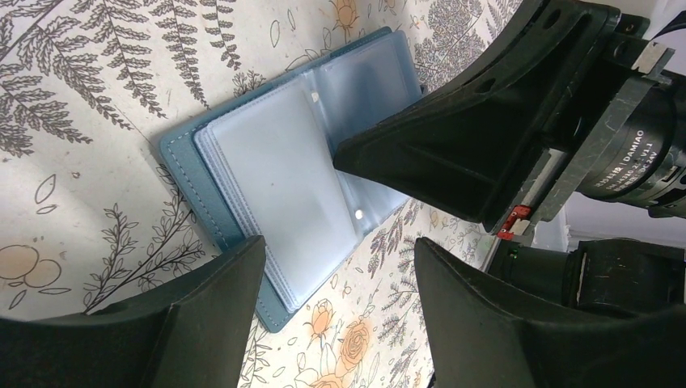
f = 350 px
distance camera point (209, 322)
A rough figure will do.
9 cm
depth check: point (514, 351) vs point (88, 19), which is farther
Point (88, 19)
What's the range from the camera to point (532, 132)? A rough figure will do.
15 cm
Compute the depth of point (107, 257) in camera coordinates. A rough figure will do.
12 cm
Find the distance between point (376, 19) and the camera. A rough figure will do.
21 cm
Tell me how far into the scene point (79, 295) sits, measured from the camera. A rough figure will do.
11 cm
What is the true 3D distance from point (88, 19) to point (514, 351)? A rough figure will do.
15 cm
